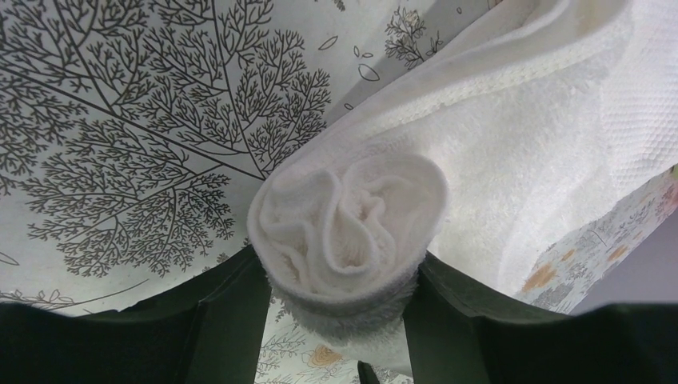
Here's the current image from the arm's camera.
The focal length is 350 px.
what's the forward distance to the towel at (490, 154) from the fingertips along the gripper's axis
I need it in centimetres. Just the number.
3.9

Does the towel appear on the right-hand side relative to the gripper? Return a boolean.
True

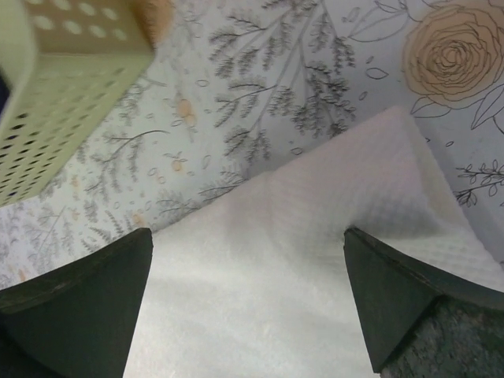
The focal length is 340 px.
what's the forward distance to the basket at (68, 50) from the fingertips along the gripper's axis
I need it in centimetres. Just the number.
8.6

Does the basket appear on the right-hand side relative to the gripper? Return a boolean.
False

